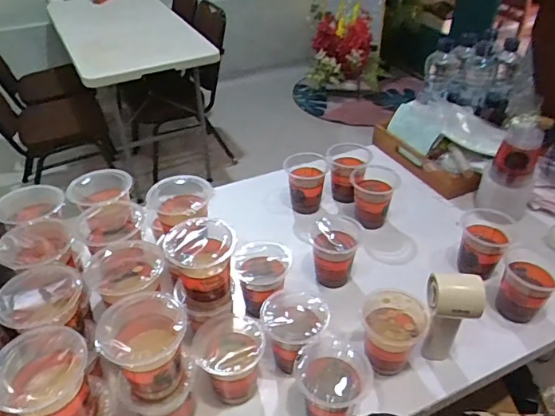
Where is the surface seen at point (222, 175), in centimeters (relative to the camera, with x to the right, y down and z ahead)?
(-31.1, -18.1, 259.7)

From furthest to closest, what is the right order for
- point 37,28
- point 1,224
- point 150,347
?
point 37,28 > point 1,224 > point 150,347

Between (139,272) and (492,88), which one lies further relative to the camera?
(492,88)

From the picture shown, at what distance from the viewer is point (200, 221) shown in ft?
2.00

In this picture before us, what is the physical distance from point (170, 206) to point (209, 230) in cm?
7.2

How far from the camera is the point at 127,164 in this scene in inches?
94.25

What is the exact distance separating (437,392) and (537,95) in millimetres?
738

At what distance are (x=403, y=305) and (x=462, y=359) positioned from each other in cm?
14.3

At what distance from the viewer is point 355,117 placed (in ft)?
9.10

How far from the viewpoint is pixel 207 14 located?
2260mm

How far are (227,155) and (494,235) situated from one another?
184.1 cm

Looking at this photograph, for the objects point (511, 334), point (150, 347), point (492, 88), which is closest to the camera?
point (150, 347)

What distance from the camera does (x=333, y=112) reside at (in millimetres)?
2803

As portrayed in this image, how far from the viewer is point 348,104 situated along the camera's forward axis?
2.81 metres

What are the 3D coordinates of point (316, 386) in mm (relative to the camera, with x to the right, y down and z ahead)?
(45, 208, 539)

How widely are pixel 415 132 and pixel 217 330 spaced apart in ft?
2.12

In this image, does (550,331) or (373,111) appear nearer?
(550,331)

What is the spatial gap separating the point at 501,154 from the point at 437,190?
15.9cm

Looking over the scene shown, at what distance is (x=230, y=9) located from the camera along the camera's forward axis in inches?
101.96

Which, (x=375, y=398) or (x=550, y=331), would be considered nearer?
(x=375, y=398)

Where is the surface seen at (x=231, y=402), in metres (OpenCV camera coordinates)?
(-0.062, 0.263, 0.624)

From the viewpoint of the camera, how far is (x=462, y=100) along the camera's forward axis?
1029 mm

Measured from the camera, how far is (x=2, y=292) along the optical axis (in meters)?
0.53
